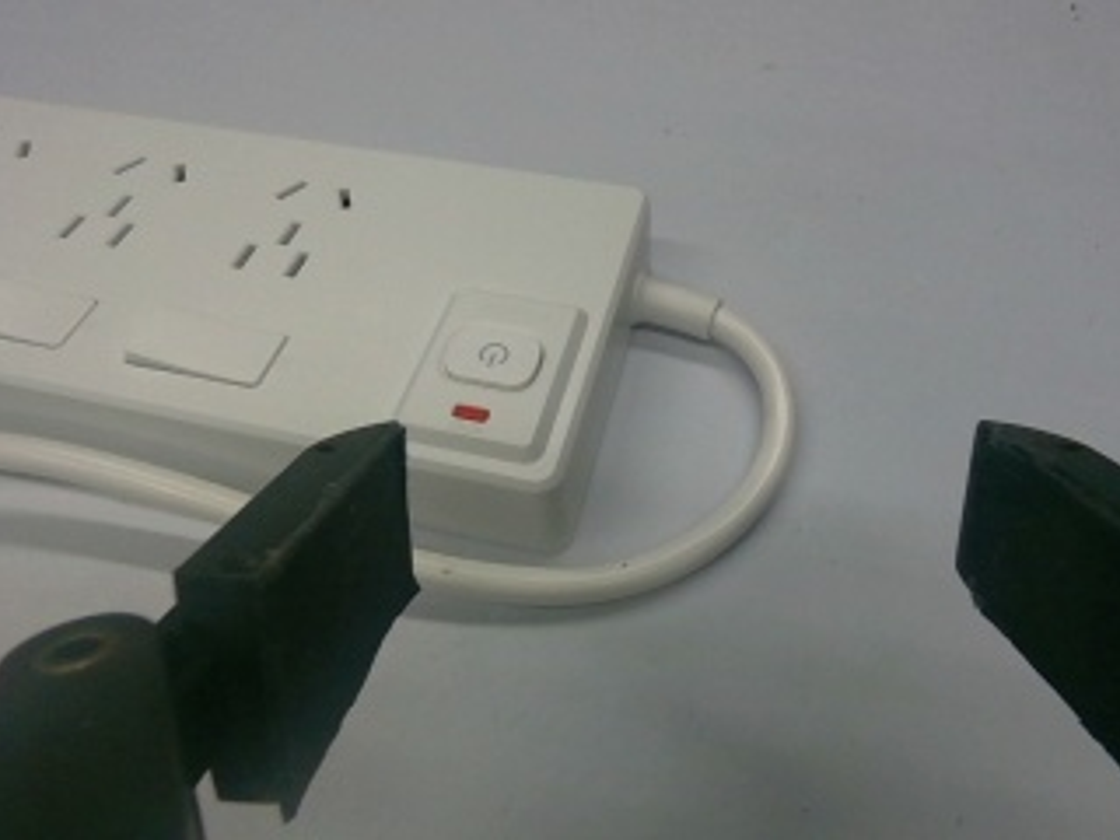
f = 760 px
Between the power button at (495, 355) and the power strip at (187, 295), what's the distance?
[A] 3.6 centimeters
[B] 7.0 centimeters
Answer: [B] 7.0 centimeters
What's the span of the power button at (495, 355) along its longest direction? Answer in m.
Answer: 0.019 meters
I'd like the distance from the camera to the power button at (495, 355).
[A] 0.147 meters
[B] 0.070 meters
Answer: [A] 0.147 meters
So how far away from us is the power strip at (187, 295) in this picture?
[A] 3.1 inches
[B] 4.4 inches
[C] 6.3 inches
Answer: [C] 6.3 inches
